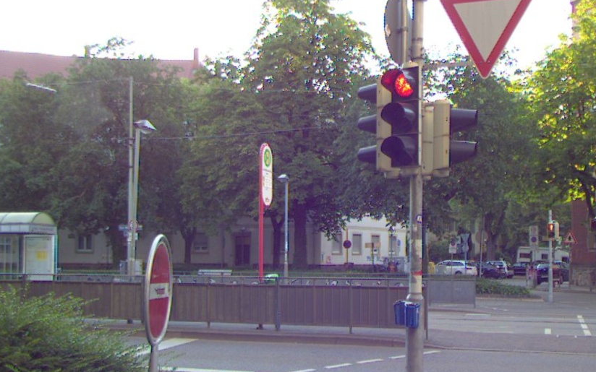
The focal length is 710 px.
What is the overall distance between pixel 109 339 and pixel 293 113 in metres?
31.7

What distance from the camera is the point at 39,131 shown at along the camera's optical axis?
145ft

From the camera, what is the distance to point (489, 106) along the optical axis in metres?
31.1

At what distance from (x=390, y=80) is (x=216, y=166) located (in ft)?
98.7

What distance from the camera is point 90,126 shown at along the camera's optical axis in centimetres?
4051

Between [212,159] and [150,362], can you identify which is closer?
[150,362]

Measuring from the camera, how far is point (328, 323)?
540 inches

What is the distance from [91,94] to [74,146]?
3842 millimetres

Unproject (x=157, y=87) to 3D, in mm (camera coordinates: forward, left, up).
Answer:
(44934, 8602, 5762)

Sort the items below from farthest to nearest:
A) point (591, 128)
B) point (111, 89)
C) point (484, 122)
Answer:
1. point (111, 89)
2. point (591, 128)
3. point (484, 122)

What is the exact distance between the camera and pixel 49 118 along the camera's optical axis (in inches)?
1645

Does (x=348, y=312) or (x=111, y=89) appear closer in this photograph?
(x=348, y=312)

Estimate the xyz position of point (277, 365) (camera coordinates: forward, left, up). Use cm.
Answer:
(975, 28, -239)

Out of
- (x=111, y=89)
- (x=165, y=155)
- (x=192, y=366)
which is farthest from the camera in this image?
(x=165, y=155)

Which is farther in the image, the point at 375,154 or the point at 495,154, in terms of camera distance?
the point at 495,154

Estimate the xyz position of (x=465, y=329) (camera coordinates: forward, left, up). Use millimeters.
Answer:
(13216, -3178, -2618)

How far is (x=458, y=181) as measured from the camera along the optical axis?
31878 millimetres

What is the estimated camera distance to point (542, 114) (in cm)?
3992

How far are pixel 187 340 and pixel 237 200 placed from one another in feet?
88.7

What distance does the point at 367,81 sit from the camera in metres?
6.23

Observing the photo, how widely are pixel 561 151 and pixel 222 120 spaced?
16.4m

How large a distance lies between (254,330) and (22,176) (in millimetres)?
29946

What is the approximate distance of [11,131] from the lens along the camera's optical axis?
44152mm
